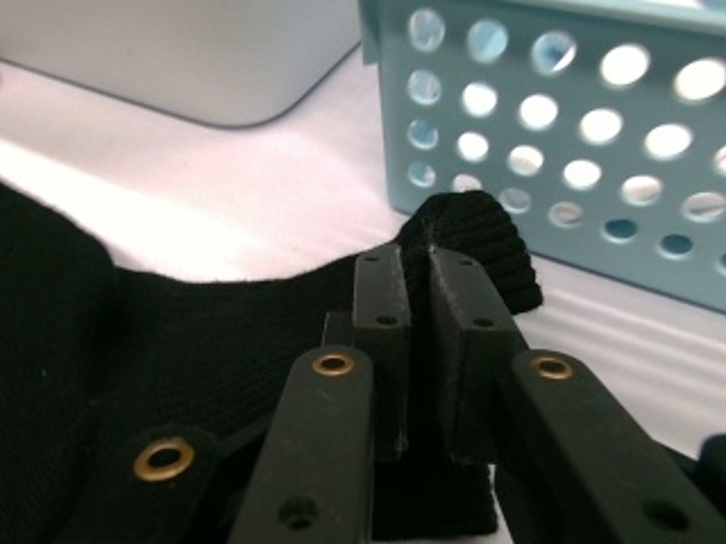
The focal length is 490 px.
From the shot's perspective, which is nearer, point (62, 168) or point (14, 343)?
point (14, 343)

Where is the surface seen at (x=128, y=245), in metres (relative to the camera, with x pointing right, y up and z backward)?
(-0.082, 0.009, -0.173)

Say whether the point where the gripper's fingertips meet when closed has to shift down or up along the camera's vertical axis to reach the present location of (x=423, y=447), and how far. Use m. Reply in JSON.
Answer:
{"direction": "down", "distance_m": 0.028}

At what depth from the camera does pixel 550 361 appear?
71 millimetres

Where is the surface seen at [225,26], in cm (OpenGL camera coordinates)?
(-4.7, 8.5, -17.1)

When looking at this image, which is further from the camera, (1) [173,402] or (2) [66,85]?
(2) [66,85]

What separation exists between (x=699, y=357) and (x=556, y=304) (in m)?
0.04

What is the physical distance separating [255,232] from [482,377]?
11.7 centimetres

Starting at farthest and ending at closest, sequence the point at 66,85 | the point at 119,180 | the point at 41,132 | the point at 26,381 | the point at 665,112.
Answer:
the point at 66,85 → the point at 41,132 → the point at 119,180 → the point at 26,381 → the point at 665,112

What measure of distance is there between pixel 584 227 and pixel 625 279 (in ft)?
0.08

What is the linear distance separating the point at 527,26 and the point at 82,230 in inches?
5.99

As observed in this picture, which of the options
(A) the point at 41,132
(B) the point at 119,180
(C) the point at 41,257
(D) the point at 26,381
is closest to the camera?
(D) the point at 26,381

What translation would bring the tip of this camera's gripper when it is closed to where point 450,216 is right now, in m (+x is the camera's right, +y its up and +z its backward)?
(0.011, 0.020, -0.011)

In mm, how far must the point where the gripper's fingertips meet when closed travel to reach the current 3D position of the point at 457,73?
58

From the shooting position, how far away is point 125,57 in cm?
19.8

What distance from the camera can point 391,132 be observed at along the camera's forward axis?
147 millimetres

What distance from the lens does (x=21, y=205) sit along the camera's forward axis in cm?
17.8

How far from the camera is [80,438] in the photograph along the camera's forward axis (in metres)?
0.12

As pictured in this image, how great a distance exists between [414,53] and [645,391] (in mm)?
109

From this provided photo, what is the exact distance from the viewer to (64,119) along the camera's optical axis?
22.1 centimetres

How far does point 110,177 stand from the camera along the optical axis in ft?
0.64

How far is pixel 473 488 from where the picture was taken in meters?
0.10

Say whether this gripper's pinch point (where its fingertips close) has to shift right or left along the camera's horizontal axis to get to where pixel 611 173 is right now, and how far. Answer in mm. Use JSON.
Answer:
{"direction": "right", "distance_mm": 52}

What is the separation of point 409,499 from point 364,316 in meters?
0.04

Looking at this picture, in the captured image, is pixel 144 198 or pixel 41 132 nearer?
pixel 144 198

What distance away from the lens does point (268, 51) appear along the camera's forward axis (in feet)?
0.61

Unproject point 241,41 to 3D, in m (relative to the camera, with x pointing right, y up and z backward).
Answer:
(-0.043, 0.083, -0.178)
